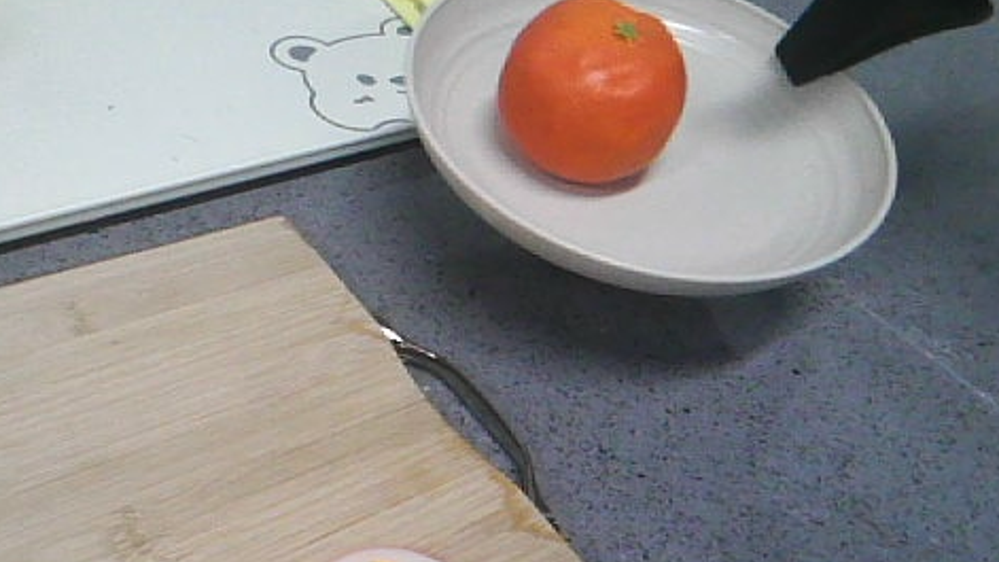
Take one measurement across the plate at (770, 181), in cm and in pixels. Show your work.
Physical size ≈ 18.9 cm
Opposite edges: (409, 51), (884, 210)
Apparent size = sqrt((884 - 409)^2 + (210 - 51)^2) = 501 px
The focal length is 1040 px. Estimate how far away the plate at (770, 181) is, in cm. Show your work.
Distance = focal length * physical size / apparent size = 1040 * 18.9 / 501 = 39.2 cm
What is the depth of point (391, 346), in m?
0.384
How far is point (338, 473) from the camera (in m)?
0.338
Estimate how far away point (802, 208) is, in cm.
41.9
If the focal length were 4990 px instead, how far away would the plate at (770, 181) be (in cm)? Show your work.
Distance = focal length * physical size / apparent size = 4990 * 18.9 / 501 = 188.2 cm
